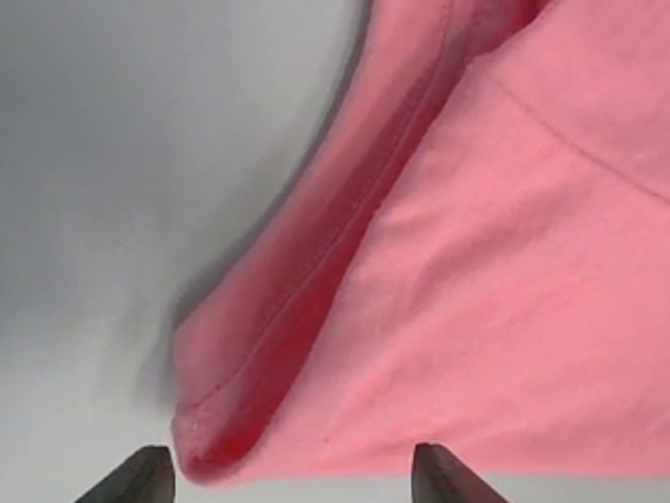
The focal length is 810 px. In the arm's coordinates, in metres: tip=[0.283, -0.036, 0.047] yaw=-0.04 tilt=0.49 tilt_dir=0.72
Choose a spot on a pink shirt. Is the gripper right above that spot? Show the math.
Pink shirt: at (618, 218)
Spot straight below the gripper: (238, 382)
Error right in the picture ≈ 0.094 m
Error up in the picture ≈ 0.022 m
Picture right, in the arm's axes = (cos(yaw), sin(yaw)) = (cos(-0.04), sin(-0.04)) = (0.999, -0.040)
Picture up, in the arm's axes = (-sin(yaw), cos(yaw)) = (0.040, 0.999)
Move = error right × picture right + error up × picture up = 0.094 × (0.999, -0.040) + 0.022 × (0.040, 0.999) = (0.095, 0.018) m
New position = tip + move = (0.283, -0.036) + (0.095, 0.018) = (0.378, -0.018) m
Length of the move = √(0.095² + 0.018²) = 0.097 m
Lined up (within 0.02 m)? 0.097 ≥ 0.02, so no
